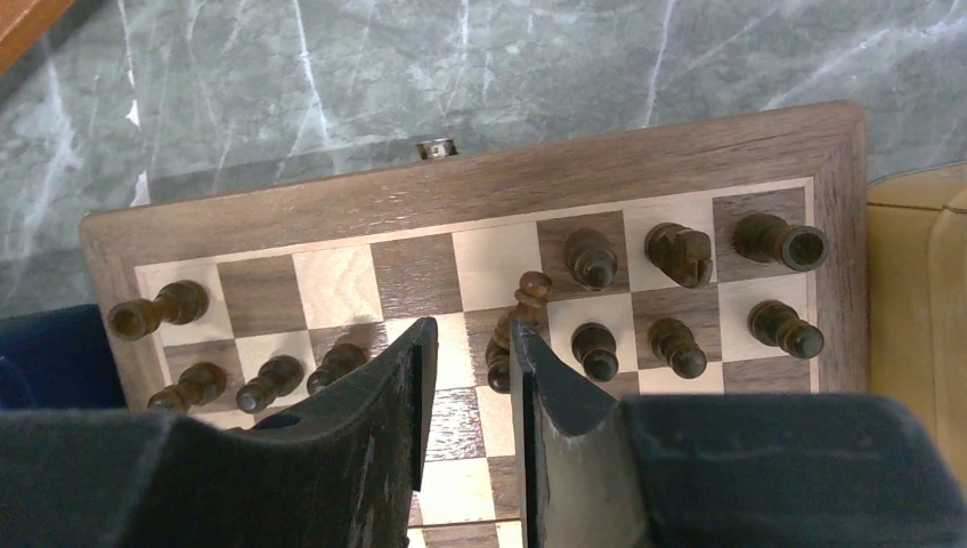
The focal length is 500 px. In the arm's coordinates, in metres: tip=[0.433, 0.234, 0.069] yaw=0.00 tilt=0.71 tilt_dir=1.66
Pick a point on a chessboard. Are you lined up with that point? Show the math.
Chessboard: pixel (327, 259)
Going straight down, the gripper lands at: (485, 306)
Error right in the image: about -0.059 m
Error up in the image: about 0.017 m
Image right, in the arm's axes = (cos(yaw), sin(yaw)) = (cos(0.00), sin(0.00)) = (1.000, 0.000)
Image up, in the arm's axes = (-sin(yaw), cos(yaw)) = (0.000, 1.000)
Move = error right * image right + error up * image up = -0.059 * (1.000, 0.000) + 0.017 * (0.000, 1.000) = (-0.059, 0.017) m
Target = tip + move = (0.433, 0.234) + (-0.059, 0.017) = (0.374, 0.251) m
Distance to move = sqrt((-0.059)^2 + 0.017^2) = 0.061 m
Lined up (within 0.02 m)? 0.061 >= 0.02, so no
